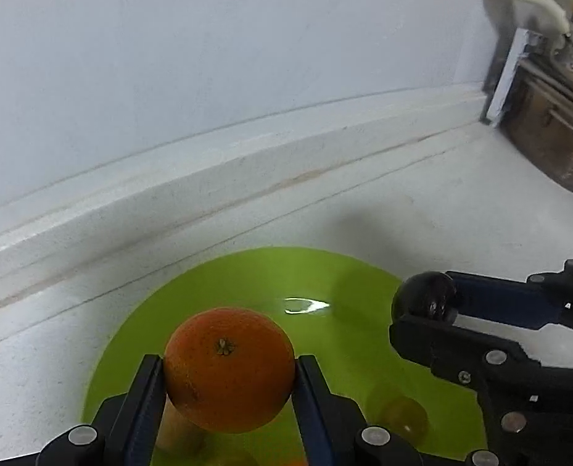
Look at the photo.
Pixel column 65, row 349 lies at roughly 18.6 cm from the camera.
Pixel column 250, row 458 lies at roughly 14.3 cm from the camera.
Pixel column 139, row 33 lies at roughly 17.5 cm from the camera.
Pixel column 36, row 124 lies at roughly 16.7 cm from the camera.
